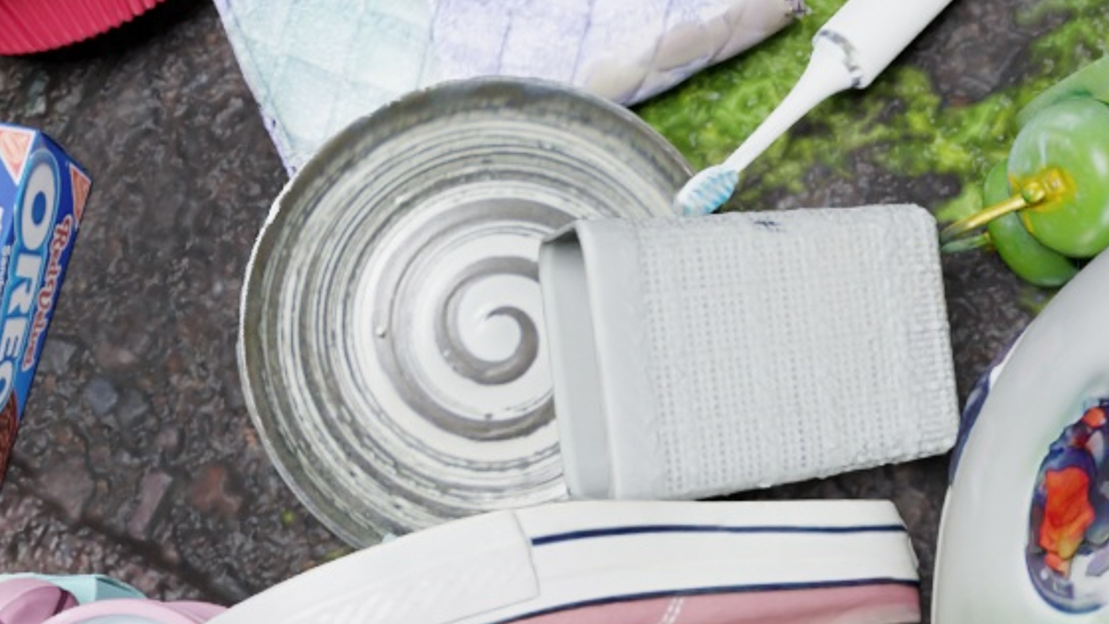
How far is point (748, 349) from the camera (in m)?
0.538
